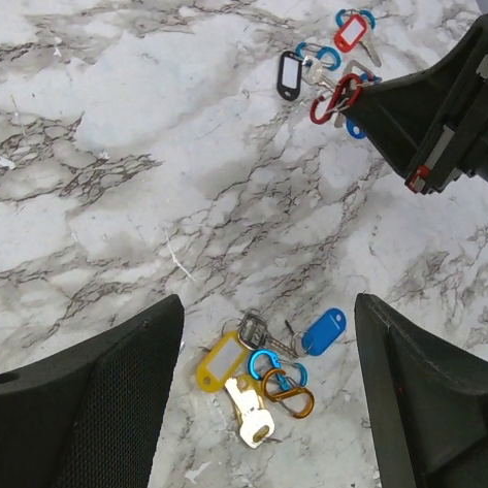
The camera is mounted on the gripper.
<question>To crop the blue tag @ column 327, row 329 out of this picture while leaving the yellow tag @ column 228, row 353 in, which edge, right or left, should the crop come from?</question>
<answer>right</answer>
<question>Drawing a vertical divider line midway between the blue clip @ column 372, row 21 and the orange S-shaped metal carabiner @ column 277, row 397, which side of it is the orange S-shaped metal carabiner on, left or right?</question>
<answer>left</answer>
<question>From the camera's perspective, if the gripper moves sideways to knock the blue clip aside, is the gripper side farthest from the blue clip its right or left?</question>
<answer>left</answer>
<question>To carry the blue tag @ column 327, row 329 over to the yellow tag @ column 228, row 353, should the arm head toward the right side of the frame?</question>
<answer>no</answer>
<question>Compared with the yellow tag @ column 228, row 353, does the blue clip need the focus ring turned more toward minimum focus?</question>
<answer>no</answer>
